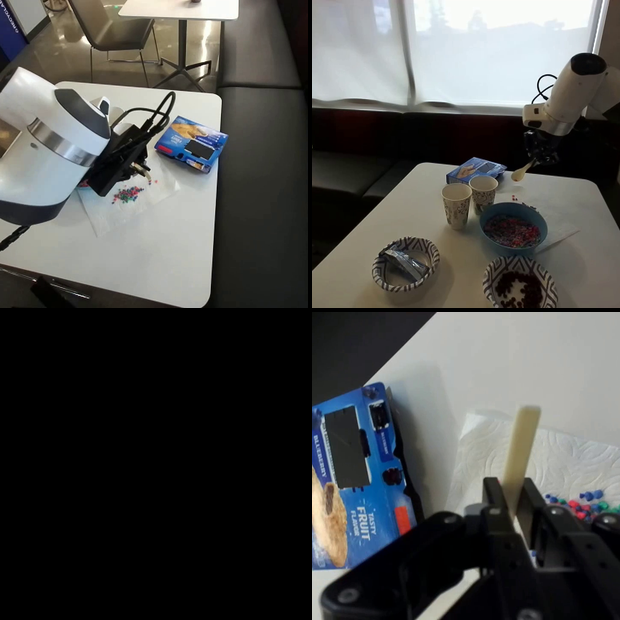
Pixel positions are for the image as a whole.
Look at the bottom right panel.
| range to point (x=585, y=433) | 0.286m |
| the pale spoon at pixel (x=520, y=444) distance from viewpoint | 0.148m |
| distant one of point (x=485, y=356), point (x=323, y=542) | Point (x=323, y=542) |
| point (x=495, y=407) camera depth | 0.316m |
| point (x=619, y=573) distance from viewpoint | 0.088m |
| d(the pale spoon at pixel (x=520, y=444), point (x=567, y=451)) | 0.161m |
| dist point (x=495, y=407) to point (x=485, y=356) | 0.051m |
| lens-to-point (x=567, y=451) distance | 0.294m |
